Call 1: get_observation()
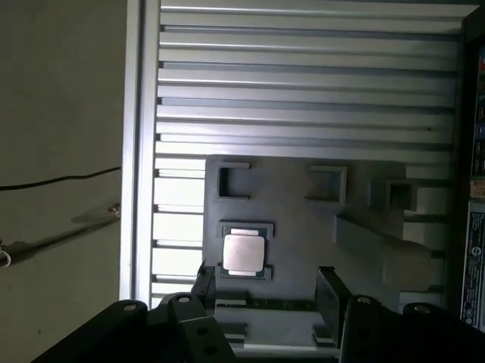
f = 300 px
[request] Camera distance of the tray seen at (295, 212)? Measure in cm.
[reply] approximately 32.4 cm
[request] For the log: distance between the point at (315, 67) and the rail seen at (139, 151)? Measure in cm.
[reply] approximately 21.5 cm
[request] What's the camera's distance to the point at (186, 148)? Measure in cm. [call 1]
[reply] approximately 33.1 cm
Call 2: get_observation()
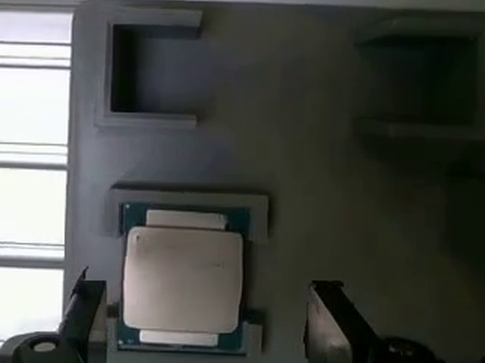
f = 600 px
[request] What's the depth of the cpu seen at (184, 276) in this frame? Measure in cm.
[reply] approximately 21.6 cm
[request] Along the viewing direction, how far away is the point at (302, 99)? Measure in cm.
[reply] approximately 22.8 cm
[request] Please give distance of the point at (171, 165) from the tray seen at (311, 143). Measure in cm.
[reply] approximately 5.4 cm
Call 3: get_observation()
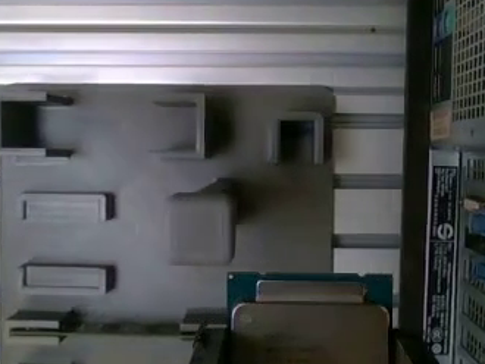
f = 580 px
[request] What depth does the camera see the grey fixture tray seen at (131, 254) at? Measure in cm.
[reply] approximately 38.2 cm
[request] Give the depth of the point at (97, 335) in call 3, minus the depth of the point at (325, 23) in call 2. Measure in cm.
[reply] 14.5 cm
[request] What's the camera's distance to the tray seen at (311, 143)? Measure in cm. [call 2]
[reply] approximately 23.0 cm
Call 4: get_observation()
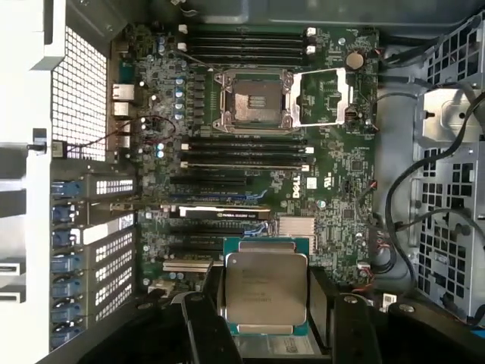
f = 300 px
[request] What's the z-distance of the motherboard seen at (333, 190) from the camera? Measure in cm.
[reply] approximately 36.2 cm
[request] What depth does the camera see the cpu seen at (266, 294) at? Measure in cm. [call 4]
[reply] approximately 15.7 cm
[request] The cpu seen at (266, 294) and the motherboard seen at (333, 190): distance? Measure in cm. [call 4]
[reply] approximately 23.3 cm
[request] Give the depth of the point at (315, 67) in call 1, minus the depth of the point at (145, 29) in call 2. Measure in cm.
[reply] 13.3 cm
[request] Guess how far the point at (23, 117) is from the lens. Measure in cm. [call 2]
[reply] approximately 22.2 cm
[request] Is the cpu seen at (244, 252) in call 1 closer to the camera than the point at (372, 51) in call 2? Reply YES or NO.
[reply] NO
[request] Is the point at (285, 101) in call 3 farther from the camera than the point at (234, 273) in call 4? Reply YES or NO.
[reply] YES
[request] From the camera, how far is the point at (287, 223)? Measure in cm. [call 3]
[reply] approximately 37.7 cm
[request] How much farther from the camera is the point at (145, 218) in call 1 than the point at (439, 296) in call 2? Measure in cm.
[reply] 9.0 cm
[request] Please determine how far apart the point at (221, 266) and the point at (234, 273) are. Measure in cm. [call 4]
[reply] approximately 0.8 cm
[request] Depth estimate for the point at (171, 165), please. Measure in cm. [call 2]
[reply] approximately 22.4 cm
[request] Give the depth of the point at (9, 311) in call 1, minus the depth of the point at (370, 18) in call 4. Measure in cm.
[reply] 86.2 cm
